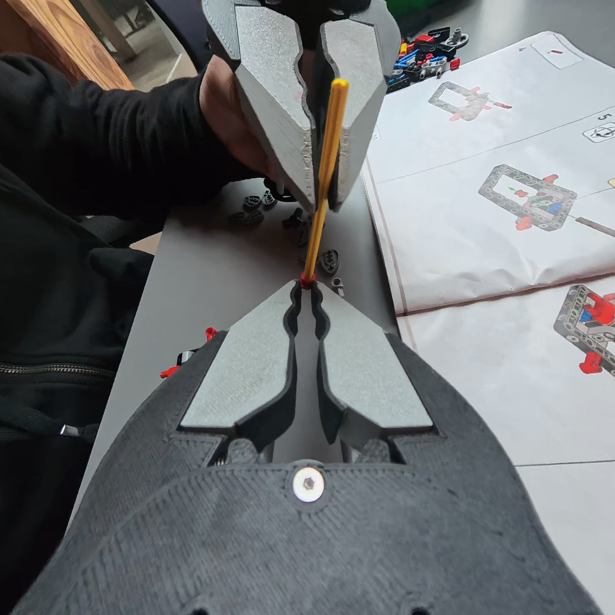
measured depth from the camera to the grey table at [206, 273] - 0.25 metres
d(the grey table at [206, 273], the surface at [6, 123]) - 0.22 metres
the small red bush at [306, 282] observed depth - 0.14 metres
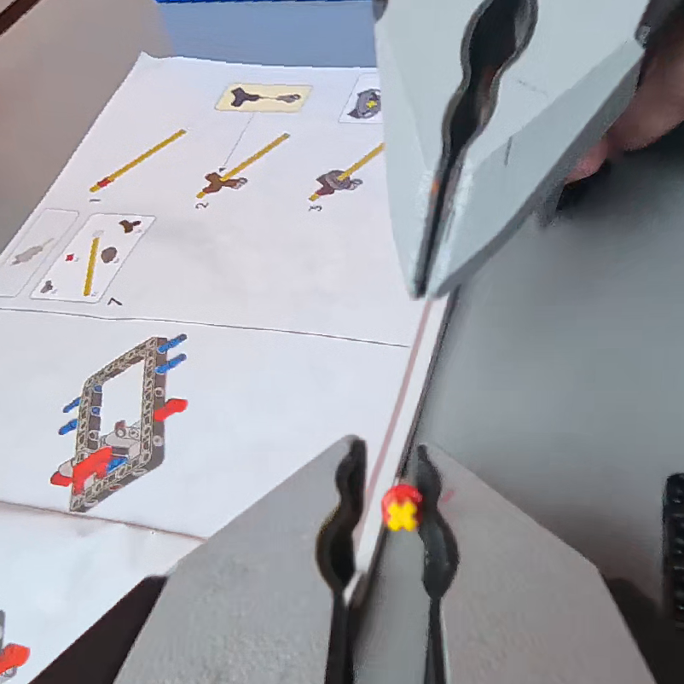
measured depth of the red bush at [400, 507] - 0.12 metres
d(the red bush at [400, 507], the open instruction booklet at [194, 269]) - 0.19 metres
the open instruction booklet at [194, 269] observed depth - 0.29 metres
